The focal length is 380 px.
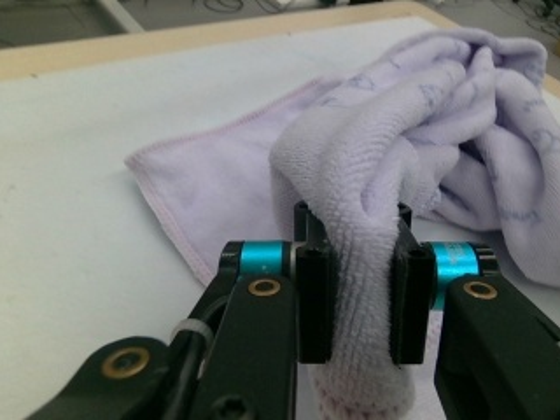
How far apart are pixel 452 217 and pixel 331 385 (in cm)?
14.2

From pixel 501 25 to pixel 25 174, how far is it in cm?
296.7

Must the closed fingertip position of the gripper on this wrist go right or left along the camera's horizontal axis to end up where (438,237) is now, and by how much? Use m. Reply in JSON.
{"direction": "right", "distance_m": 0.068}

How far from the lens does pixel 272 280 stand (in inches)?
2.84

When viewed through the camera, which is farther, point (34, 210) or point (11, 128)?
point (11, 128)

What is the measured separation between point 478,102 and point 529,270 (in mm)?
86

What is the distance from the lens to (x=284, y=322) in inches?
2.40

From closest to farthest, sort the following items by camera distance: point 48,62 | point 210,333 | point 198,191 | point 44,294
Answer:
1. point 210,333
2. point 44,294
3. point 198,191
4. point 48,62

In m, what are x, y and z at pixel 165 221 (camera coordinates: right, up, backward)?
(-0.054, -0.005, -0.186)

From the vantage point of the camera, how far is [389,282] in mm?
83

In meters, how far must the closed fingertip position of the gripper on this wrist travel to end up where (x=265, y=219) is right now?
0.087

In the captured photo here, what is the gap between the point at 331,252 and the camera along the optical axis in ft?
0.263

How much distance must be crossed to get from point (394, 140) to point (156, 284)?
0.112 m

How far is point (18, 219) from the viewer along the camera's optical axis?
0.578ft

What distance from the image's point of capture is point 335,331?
0.284 feet

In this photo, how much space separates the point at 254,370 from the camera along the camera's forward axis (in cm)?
5.2

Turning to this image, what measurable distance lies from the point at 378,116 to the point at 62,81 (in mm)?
220

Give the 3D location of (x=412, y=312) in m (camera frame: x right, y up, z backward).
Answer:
(0.028, -0.021, -0.077)

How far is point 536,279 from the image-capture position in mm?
179

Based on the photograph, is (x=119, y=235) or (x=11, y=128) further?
(x=11, y=128)

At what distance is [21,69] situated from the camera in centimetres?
25.5

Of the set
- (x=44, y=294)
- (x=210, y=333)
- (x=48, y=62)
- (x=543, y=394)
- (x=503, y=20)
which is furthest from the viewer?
(x=503, y=20)

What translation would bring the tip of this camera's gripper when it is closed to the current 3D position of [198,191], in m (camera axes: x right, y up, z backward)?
(-0.061, 0.017, -0.089)

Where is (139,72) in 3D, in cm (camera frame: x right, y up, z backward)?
(-9.5, 9.4, -26.6)

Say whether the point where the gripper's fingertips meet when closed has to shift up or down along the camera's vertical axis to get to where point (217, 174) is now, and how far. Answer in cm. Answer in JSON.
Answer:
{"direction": "up", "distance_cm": 2.7}

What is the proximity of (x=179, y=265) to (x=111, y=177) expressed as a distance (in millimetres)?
65

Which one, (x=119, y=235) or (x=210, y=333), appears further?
(x=119, y=235)
